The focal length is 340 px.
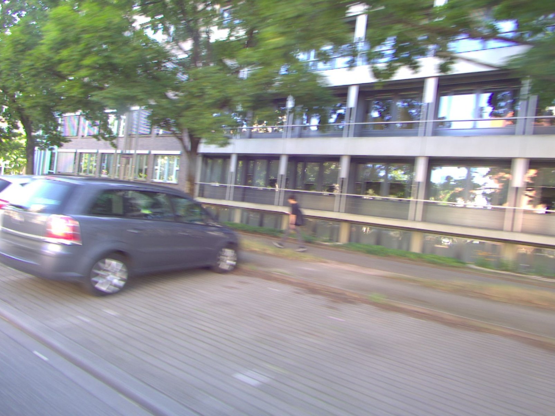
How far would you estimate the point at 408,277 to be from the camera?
8246 millimetres

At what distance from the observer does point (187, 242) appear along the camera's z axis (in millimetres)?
5951

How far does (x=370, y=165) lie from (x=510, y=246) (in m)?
7.29

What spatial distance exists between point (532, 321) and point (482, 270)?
19.2ft

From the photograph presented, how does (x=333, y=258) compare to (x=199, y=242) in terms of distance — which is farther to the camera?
(x=333, y=258)

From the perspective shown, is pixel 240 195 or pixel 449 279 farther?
pixel 240 195

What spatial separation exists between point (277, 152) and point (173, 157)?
10367 mm

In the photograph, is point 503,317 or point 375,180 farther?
point 375,180

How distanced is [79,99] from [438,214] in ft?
50.0

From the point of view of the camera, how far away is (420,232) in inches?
652

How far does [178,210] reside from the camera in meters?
5.80

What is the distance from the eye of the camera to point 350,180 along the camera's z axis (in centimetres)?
1874

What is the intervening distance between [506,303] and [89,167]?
35.0 m

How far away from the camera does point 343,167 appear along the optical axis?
17829 mm

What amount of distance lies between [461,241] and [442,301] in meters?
10.9

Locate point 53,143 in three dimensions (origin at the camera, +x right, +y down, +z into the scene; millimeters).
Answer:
(-14455, -4011, 22223)

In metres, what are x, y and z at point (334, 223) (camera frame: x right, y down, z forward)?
(3.20, 0.84, 19.09)

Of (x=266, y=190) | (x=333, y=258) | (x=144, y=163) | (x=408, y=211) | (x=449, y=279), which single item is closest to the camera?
(x=449, y=279)

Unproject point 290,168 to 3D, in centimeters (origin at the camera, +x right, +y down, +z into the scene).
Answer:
(78, -233, 2100)

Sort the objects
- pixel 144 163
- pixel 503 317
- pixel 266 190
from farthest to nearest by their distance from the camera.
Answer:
1. pixel 144 163
2. pixel 266 190
3. pixel 503 317

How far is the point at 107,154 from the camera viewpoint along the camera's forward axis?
3133 cm

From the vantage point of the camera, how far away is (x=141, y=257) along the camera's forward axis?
16.8 feet

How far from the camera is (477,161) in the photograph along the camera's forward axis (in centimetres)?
1565
